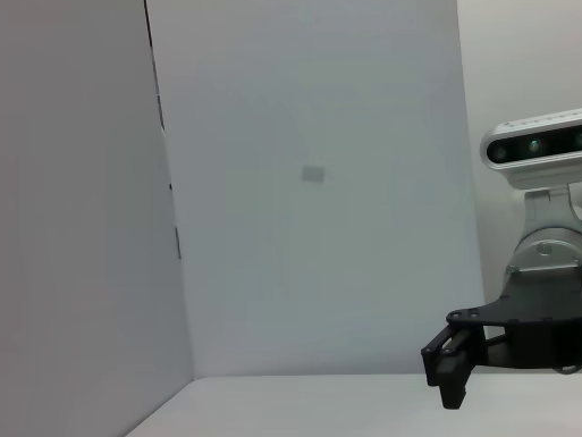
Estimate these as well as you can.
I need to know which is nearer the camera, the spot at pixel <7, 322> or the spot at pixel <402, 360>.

The spot at pixel <7, 322> is the nearer one.

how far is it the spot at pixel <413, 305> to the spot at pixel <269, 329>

It's about 19.8 centimetres.

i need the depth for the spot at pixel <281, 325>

It's 94.2 centimetres away.

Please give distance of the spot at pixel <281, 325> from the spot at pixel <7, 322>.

Approximately 39.2 centimetres.

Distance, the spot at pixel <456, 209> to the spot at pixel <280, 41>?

They're about 31.6 centimetres apart.

